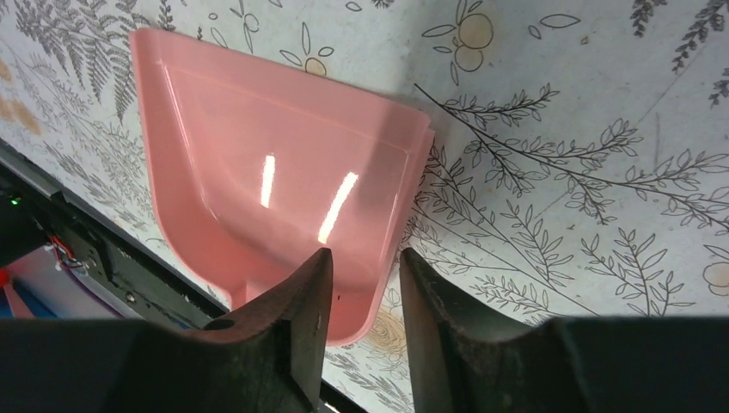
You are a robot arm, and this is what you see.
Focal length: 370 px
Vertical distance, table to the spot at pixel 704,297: 0.00 meters.
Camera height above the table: 0.12 meters.
